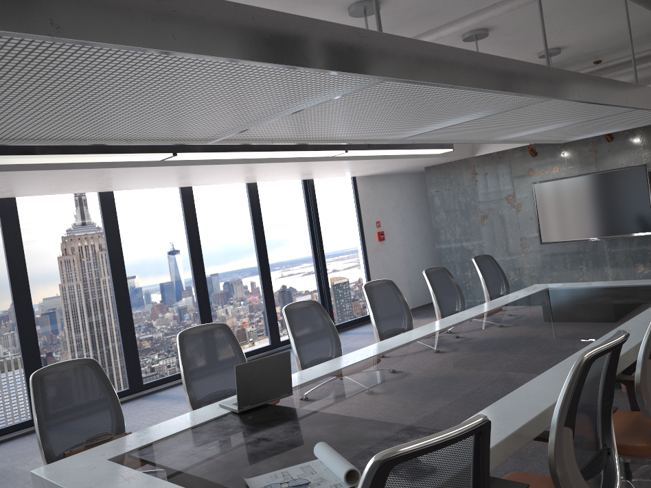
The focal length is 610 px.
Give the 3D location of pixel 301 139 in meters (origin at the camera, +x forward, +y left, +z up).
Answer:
(3.99, 0.16, 0.68)

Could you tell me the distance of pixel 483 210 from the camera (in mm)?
9976

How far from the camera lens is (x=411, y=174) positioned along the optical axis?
11.8 m

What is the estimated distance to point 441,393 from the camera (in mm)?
3262

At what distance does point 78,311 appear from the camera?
7.13m

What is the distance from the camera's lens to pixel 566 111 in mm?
4518

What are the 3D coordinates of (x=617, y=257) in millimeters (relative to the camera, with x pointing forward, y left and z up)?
(8602, -4118, -194)

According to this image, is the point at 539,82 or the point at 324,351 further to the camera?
the point at 324,351

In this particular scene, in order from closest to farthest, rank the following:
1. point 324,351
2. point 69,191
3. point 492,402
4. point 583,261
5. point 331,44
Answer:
point 331,44, point 492,402, point 324,351, point 69,191, point 583,261

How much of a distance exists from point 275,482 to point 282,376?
120cm

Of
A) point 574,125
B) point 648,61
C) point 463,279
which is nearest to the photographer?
point 574,125

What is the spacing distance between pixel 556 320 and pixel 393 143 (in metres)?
1.87

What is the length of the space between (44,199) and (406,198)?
22.0 feet

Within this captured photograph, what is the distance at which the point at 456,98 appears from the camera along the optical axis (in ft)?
11.0

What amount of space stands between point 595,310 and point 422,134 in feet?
6.57

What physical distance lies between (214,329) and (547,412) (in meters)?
2.38

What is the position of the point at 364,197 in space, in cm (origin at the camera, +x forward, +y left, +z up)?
(1080, -70, 83)

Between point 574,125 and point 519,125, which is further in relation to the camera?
point 574,125

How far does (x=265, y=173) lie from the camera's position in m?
7.83

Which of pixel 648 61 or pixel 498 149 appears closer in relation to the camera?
pixel 648 61

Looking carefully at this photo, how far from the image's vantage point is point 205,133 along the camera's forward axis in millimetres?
3280

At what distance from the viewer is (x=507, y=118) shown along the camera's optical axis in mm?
4423

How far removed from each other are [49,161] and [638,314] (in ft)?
14.3
